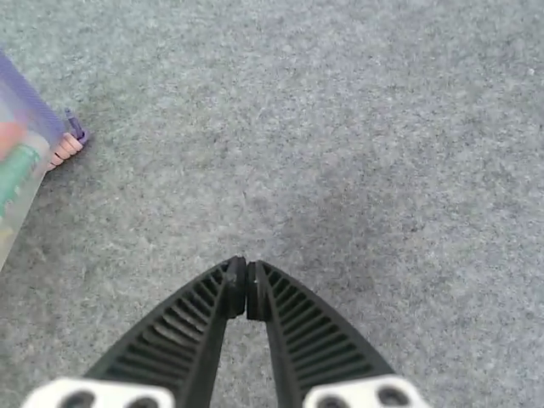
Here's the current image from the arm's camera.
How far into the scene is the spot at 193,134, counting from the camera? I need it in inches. 10.8
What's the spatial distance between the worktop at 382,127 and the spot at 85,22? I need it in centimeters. 26.3
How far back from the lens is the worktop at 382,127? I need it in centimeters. 26.5
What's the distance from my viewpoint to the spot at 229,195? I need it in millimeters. 254
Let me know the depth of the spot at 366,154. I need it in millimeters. 257
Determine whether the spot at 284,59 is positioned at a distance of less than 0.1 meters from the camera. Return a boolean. false
